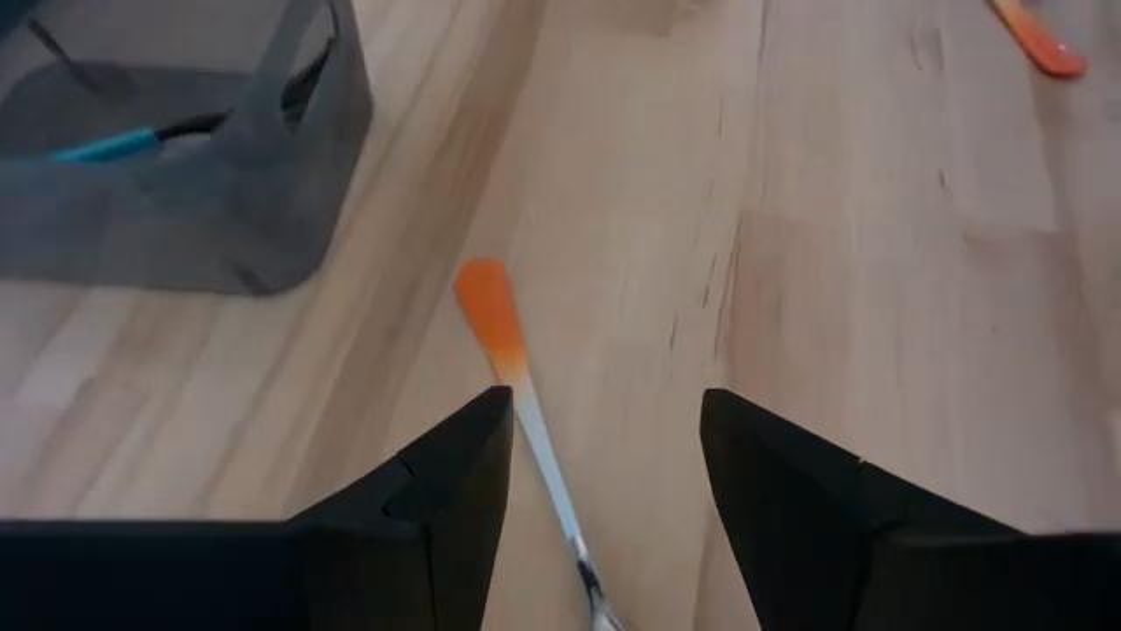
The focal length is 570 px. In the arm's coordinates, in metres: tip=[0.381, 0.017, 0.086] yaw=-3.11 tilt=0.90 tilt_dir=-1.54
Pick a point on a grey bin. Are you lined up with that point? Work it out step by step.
Grey bin: at (200, 216)
Spot straight below the gripper: (596, 521)
Error right in the picture: about -0.127 m
Error up in the picture: about 0.081 m
Picture right, in the arm's axes = (cos(yaw), sin(yaw)) = (cos(-3.11), sin(-3.11)) = (-1.000, -0.032)
Picture up, in the arm's axes = (-sin(yaw), cos(yaw)) = (0.032, -1.000)
Move = error right * picture right + error up * picture up = -0.127 * (-1.000, -0.032) + 0.081 * (0.032, -1.000) = (0.130, -0.077) m
Target = tip + move = (0.381, 0.017) + (0.130, -0.077) = (0.511, -0.060) m
Distance to move = sqrt(0.130^2 + (-0.077)^2) = 0.151 m
Lined up (within 0.02 m)? 0.151 >= 0.02, so no
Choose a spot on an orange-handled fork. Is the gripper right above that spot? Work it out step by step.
Orange-handled fork: at (484, 290)
Spot straight below the gripper: (596, 521)
Error right in the picture: about -0.042 m
Error up in the picture: about 0.087 m
Picture right, in the arm's axes = (cos(yaw), sin(yaw)) = (cos(-3.11), sin(-3.11)) = (-1.000, -0.032)
Picture up, in the arm's axes = (-sin(yaw), cos(yaw)) = (0.032, -1.000)
Move = error right * picture right + error up * picture up = -0.042 * (-1.000, -0.032) + 0.087 * (0.032, -1.000) = (0.045, -0.086) m
Target = tip + move = (0.381, 0.017) + (0.045, -0.086) = (0.426, -0.069) m
Distance to move = sqrt(0.045^2 + (-0.086)^2) = 0.097 m
Lined up (within 0.02 m)? 0.097 >= 0.02, so no
